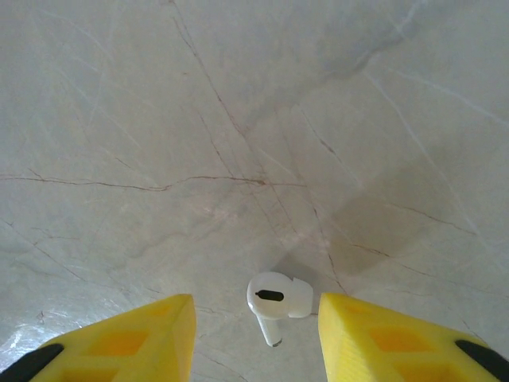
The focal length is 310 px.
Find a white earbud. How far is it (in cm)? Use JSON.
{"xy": [276, 298], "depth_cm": 10.1}
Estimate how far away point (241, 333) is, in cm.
12.9
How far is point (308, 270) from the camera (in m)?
0.107
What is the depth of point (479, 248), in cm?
8.7
